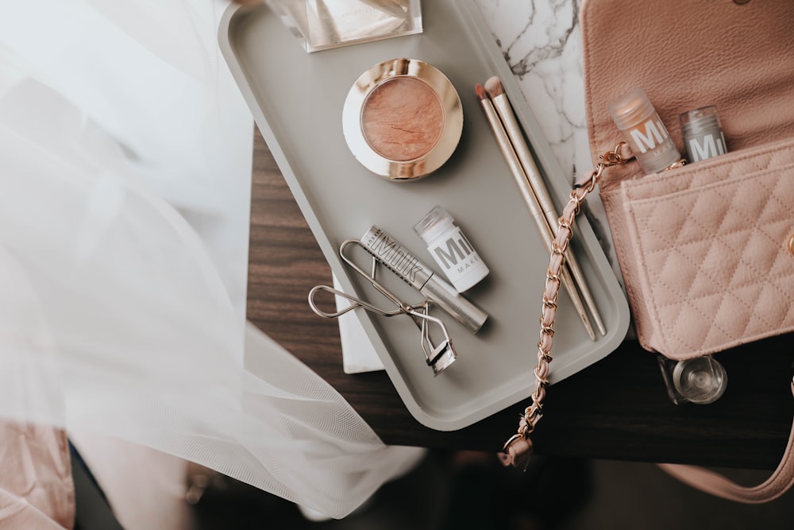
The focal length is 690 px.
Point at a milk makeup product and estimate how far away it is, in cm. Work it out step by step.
Position in the image: (644, 131)
Edge pixels: (622, 94), (666, 168)
Span in the image = √((666 - 622)² + (168 - 94)²) = 86 px
True span ≈ 4.5 cm
Depth = focal length × true span / span in the image = 690 × 4.5 / 86 = 36.1 cm
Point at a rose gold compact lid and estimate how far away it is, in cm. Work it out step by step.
Position in the image: (402, 119)
Edge pixels: (388, 178), (415, 59)
Span in the image = √((415 - 388)² + (178 - 59)²) = 122 px
True span ≈ 6.8 cm
Depth = focal length × true span / span in the image = 690 × 6.8 / 122 = 38.5 cm
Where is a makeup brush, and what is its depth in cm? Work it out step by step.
Position in the image: (537, 186)
Edge pixels: (490, 79), (604, 334)
Span in the image = √((604 - 490)² + (334 - 79)²) = 279 px
True span ≈ 15.4 cm
Depth = focal length × true span / span in the image = 690 × 15.4 / 279 = 38.1 cm
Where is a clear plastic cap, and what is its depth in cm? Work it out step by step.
Position in the image: (700, 379)
Edge pixels: (672, 375), (727, 384)
Span in the image = √((727 - 672)² + (384 - 375)²) = 56 px
True span ≈ 3.3 cm
Depth = focal length × true span / span in the image = 690 × 3.3 / 56 = 40.7 cm
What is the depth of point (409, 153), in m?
0.384
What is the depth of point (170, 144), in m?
0.408
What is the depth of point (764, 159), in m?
0.341
